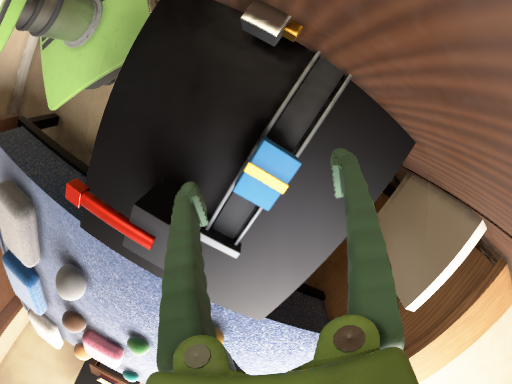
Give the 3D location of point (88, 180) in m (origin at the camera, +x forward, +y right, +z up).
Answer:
(0.391, -0.375, 0.026)

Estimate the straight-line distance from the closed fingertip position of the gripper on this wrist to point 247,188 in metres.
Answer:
0.092

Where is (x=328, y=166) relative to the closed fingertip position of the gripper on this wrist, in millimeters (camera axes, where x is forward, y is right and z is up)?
(142, 118, 35)

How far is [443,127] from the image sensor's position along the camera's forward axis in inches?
8.20

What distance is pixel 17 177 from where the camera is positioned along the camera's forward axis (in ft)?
1.833

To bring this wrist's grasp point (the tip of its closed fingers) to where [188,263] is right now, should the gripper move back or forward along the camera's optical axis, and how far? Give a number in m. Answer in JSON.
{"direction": "back", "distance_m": 0.125}

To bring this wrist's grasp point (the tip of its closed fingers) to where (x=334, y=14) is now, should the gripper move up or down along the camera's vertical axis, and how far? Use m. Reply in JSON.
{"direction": "up", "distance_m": 0.169}

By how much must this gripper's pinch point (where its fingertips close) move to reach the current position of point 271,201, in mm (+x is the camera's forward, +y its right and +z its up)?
(96, 12, -25)

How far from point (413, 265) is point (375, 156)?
37.3 centimetres

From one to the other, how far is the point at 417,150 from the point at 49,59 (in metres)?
1.202

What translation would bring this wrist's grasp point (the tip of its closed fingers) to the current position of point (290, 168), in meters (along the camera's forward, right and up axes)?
(0.076, 0.038, 0.023)

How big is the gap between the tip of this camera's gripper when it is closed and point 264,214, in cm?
18.8

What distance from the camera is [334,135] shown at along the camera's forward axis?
0.354 meters

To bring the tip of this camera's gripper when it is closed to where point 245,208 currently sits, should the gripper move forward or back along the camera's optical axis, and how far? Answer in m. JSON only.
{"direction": "forward", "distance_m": 0.167}

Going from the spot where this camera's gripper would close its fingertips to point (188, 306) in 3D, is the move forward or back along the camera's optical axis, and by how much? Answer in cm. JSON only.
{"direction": "back", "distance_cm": 15.5}

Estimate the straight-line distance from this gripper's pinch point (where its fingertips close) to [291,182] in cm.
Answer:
16.3

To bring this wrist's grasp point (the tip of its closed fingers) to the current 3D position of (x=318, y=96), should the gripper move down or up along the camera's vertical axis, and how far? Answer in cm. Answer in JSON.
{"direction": "up", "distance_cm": 14.4}

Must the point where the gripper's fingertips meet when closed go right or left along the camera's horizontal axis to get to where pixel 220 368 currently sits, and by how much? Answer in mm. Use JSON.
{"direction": "left", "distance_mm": 21}

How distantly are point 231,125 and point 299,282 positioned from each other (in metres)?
0.378

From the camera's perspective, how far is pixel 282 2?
0.190 m
